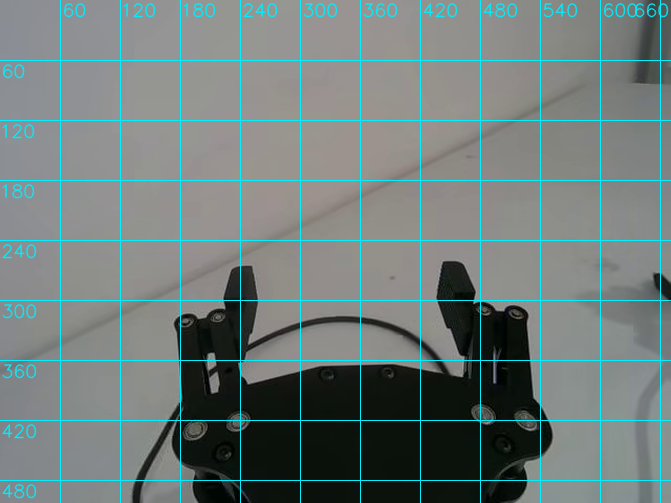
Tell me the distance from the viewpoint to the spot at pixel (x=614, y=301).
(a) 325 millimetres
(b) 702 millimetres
a

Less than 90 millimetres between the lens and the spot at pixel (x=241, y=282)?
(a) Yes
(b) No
b

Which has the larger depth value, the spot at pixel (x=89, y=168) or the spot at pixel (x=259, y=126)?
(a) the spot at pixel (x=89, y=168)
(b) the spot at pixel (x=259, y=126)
b

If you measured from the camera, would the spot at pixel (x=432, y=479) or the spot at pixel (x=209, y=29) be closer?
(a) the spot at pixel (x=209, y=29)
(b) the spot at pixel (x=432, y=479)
b

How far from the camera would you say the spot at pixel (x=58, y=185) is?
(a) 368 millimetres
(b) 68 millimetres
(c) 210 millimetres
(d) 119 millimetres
a

